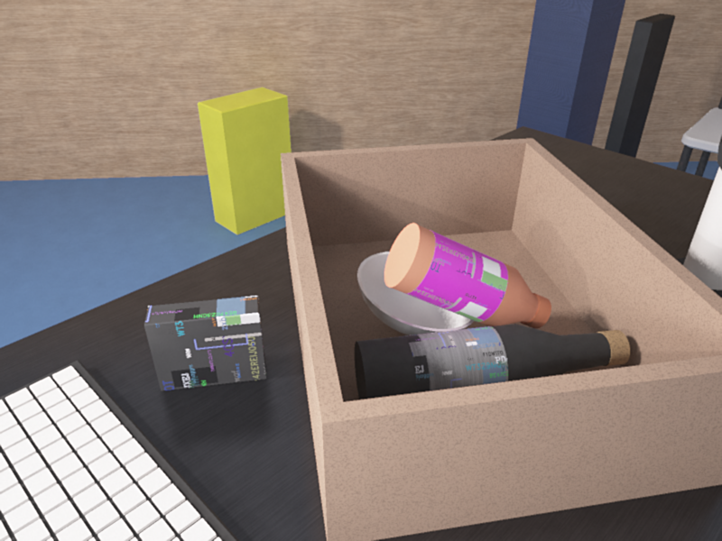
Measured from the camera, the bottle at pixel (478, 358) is 45.9 cm away.
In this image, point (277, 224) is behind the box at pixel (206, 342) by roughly 181.4 cm.
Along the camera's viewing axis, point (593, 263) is 56.1 cm out.
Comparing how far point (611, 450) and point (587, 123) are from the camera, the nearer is point (611, 450).
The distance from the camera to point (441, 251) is 46.4 cm.
